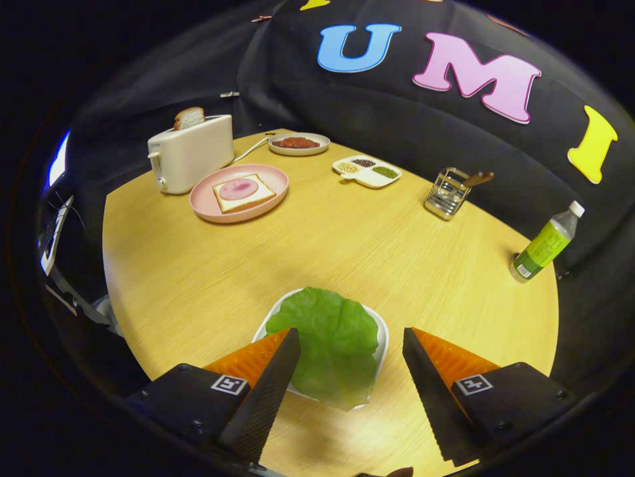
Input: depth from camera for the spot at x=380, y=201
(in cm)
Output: ~45.2 cm
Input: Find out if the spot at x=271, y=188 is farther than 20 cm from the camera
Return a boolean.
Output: True
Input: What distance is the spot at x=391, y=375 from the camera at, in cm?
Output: ~18.4 cm
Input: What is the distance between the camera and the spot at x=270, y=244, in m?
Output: ~0.338 m
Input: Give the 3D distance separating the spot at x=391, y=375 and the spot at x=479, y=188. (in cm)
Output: ~61.7 cm
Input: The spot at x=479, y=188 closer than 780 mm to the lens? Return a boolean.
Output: True
